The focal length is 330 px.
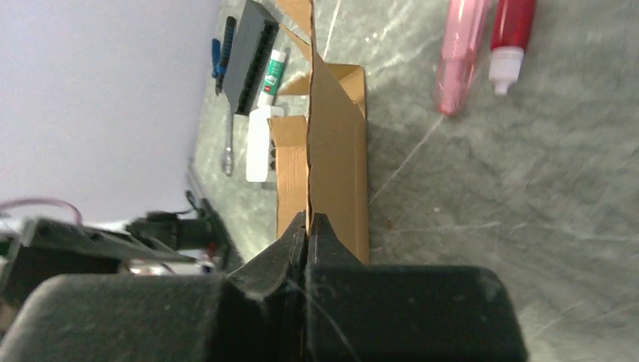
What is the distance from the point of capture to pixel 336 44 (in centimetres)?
35.7

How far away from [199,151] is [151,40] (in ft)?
0.871

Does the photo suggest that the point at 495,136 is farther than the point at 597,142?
Yes

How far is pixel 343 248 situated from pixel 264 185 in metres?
0.399

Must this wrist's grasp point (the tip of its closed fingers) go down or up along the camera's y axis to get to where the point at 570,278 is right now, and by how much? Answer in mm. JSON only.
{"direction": "down", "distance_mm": 34}

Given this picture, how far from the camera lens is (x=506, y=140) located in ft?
0.665

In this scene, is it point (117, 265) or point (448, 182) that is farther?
point (117, 265)

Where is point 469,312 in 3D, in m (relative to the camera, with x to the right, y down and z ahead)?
(0.014, 0.013, 0.031)

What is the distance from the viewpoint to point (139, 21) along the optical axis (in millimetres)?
690

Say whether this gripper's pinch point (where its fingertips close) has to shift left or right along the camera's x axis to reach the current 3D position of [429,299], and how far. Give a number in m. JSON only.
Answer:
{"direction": "right", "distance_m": 0.016}

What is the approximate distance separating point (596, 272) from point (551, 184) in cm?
4.9

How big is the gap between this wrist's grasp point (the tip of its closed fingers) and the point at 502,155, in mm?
134

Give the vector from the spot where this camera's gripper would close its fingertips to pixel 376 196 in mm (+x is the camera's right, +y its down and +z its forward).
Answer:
(51, -3, 144)

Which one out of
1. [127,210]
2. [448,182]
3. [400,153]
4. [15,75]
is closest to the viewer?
[448,182]

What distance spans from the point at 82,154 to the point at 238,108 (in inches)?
17.96

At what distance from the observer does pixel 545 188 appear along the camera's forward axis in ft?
0.602

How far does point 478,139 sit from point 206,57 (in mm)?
740

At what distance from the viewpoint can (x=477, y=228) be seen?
0.704 feet

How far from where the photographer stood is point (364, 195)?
290mm

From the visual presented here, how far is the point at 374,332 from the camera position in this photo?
0.098ft

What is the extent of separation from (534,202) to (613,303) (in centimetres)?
5.9

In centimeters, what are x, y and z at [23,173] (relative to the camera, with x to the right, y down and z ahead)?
(-64.5, -1.2, 69.1)

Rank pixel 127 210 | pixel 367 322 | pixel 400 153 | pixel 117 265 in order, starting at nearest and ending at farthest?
pixel 367 322, pixel 400 153, pixel 117 265, pixel 127 210

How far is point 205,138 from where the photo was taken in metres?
0.767

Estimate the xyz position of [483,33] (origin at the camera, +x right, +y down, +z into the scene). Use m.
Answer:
(0.106, -0.098, 0.217)

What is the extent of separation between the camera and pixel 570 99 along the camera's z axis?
0.176 m
